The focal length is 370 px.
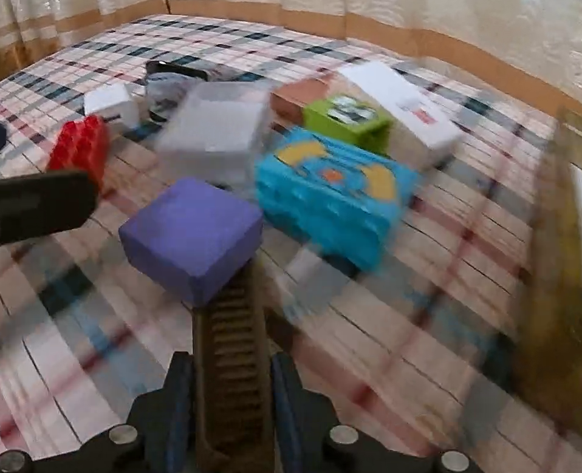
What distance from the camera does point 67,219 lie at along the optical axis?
9.5cm

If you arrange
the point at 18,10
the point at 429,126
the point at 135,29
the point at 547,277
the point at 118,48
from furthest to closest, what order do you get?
the point at 18,10
the point at 135,29
the point at 118,48
the point at 429,126
the point at 547,277

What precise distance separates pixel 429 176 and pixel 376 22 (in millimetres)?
229

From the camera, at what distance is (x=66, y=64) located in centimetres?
37.0

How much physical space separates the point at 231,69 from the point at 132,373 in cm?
27.7

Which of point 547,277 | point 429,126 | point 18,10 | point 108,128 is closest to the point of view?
point 547,277

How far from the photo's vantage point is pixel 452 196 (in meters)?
0.20

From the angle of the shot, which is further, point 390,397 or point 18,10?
point 18,10

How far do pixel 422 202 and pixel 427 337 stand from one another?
0.267ft

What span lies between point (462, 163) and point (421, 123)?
1.91 inches

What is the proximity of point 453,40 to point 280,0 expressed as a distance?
0.687ft

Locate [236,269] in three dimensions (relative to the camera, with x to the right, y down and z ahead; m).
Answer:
(-0.019, 0.011, 0.128)

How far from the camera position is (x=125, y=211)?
18.1cm

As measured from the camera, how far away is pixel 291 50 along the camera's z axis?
35.1 cm

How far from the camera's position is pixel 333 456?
2.82 inches

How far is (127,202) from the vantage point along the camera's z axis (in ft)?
0.61

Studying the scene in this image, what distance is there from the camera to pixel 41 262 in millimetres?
155

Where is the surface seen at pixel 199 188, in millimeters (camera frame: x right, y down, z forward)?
(-34, -19, 139)

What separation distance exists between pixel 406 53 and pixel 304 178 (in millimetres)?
287

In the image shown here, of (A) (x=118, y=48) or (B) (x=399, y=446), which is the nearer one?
(B) (x=399, y=446)

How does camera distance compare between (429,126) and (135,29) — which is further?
(135,29)

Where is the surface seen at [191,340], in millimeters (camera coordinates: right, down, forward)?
(-37, 39, 133)

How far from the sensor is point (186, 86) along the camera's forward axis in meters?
0.23
